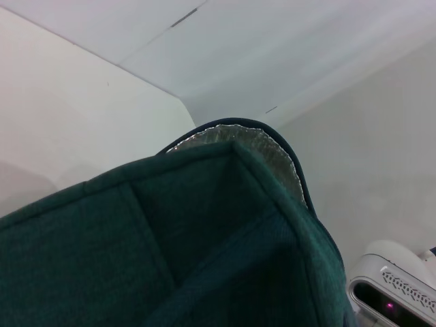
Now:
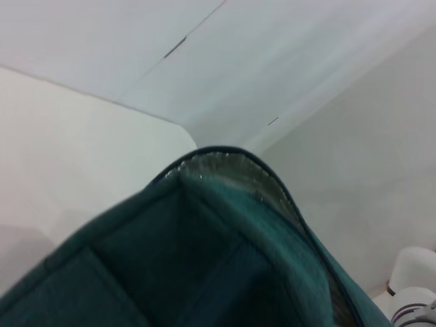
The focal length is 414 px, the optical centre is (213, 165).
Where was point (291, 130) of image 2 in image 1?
[287, 120]
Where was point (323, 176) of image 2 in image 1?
[313, 169]
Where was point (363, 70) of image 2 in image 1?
[367, 69]
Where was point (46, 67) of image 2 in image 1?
[50, 19]
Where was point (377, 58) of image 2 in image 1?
[382, 58]
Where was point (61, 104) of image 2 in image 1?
[61, 59]
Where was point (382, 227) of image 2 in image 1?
[363, 226]
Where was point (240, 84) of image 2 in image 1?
[243, 66]
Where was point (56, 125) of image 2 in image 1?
[53, 80]
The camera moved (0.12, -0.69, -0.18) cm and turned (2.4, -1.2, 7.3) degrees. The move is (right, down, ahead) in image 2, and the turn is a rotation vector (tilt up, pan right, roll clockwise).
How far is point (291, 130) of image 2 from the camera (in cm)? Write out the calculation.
Same point in image 1: (287, 120)
Lens distortion: small
With the camera's turn undone = (287, 120) rotated by (-2.4, 1.2, -7.3) degrees = (290, 128)
Shift in y = 128 - 130 = -2 px, too small to triangulate
Depth: about 152.9 cm
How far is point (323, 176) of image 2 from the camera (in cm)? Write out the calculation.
Same point in image 1: (313, 169)
Lens distortion: small
With the camera's turn undone = (313, 169) rotated by (-2.4, 1.2, -7.3) degrees = (323, 173)
Shift in y = 173 - 176 = -3 px, too small to triangulate
Depth: about 151.6 cm
